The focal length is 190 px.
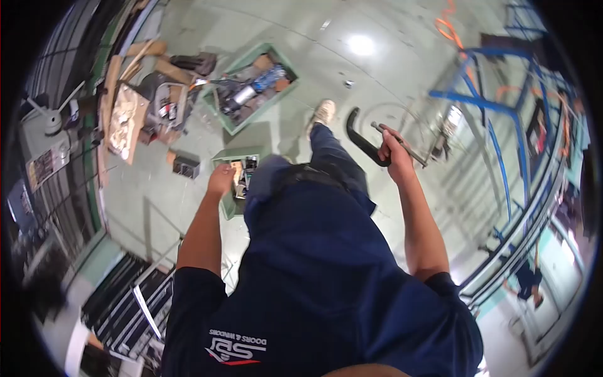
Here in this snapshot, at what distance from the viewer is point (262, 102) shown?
1.059 meters

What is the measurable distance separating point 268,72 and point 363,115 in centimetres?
67.3

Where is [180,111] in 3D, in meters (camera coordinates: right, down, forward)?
(-0.702, -0.472, 0.900)

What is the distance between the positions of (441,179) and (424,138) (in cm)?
45.9

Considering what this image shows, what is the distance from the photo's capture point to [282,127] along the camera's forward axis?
47.71 inches

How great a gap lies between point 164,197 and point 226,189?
4.509ft

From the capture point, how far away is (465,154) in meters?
1.275

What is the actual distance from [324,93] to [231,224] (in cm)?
134.5

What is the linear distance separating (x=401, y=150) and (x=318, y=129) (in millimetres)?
638

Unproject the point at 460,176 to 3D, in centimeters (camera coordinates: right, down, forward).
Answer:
(160.0, -15.9, 143.3)

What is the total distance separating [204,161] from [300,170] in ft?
3.622

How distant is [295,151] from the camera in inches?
50.65

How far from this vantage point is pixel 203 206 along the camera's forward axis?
43.5 cm

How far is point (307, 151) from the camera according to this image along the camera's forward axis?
1.253 meters

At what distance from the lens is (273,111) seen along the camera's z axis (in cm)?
116.9

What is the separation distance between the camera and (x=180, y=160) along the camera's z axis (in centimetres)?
127.2

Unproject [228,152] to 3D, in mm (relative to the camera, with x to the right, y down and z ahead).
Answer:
(-508, -285, 1277)

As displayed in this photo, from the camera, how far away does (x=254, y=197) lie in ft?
1.817
